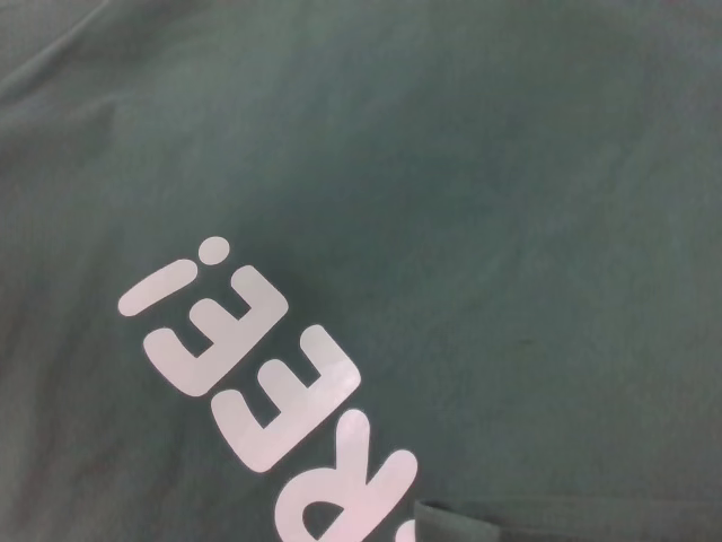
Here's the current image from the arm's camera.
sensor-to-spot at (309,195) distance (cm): 30
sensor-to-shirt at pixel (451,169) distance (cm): 30
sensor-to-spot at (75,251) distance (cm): 30
